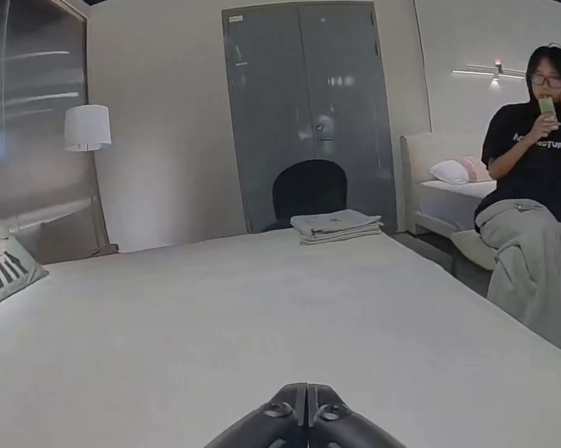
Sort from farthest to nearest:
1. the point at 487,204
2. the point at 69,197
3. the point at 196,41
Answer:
the point at 196,41 → the point at 69,197 → the point at 487,204

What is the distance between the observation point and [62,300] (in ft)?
2.945

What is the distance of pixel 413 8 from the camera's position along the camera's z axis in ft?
9.054

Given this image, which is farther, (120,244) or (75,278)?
(120,244)

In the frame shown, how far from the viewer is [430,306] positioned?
57.4cm

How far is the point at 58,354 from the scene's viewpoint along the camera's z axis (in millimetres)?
558

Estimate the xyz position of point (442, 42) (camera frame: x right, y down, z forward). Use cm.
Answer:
(160.8, -190.1, 281.6)

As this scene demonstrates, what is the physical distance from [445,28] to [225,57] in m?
2.250

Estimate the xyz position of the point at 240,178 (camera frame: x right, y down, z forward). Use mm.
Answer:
(-372, -415, 3018)

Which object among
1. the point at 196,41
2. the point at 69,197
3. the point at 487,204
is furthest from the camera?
the point at 196,41

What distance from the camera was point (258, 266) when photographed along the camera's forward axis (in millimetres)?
970

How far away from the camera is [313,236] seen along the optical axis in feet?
3.754

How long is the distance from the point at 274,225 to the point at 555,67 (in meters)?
1.683

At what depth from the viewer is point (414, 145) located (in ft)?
9.224

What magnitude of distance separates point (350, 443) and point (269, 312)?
60.1cm

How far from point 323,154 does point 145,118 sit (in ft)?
5.606

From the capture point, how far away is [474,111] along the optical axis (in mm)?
2937

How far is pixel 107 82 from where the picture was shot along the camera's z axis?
9.192 ft

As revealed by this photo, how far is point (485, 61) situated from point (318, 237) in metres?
3.217

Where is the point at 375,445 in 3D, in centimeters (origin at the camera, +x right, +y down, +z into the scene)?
(2.2, 5.5, 6.7)

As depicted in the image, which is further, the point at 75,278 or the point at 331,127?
the point at 331,127

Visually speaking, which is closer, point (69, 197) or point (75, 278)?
point (75, 278)

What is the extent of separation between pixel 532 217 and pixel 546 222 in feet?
0.161
